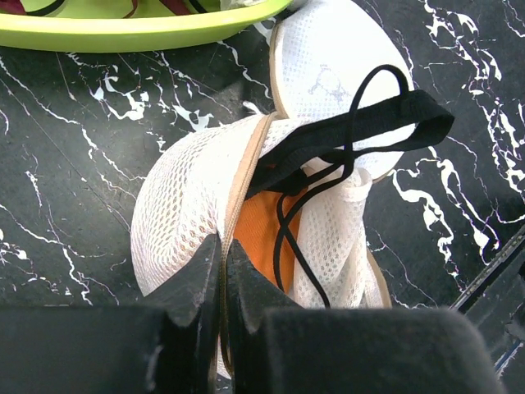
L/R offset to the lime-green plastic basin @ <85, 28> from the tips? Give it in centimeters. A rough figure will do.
left 8

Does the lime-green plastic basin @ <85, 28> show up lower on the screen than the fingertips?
no

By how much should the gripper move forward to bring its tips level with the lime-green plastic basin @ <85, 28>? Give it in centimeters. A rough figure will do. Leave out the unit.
11

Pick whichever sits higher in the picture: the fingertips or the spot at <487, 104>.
the spot at <487, 104>

